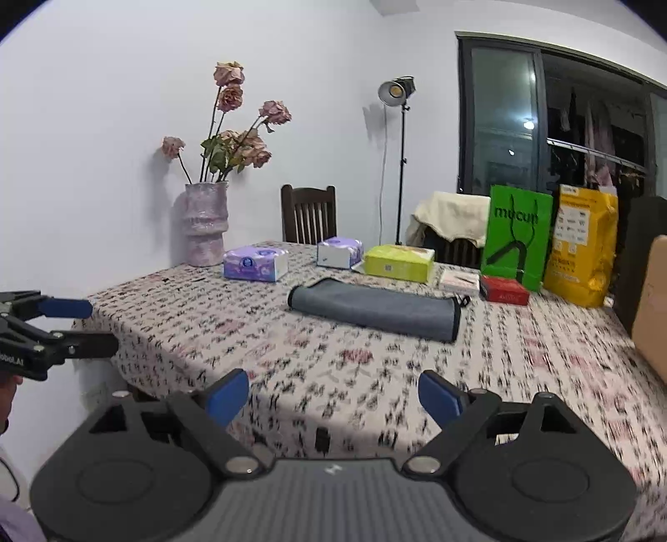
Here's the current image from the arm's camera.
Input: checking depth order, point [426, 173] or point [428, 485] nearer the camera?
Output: point [428, 485]
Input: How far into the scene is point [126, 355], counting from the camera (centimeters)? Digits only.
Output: 48.9
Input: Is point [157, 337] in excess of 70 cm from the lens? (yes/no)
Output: No.
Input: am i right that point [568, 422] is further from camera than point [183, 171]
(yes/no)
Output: No.
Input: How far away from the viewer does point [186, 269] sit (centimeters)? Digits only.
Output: 80.7
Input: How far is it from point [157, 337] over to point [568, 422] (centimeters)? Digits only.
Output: 51.0
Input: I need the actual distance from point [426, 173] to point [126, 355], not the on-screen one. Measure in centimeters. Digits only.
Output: 211.6
